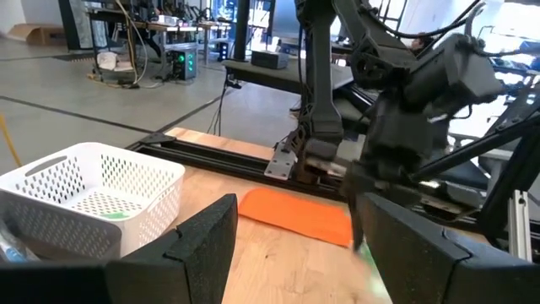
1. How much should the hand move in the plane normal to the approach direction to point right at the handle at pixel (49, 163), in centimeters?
33.6 left and 9.0 down
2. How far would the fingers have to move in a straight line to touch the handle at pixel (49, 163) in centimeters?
43.9
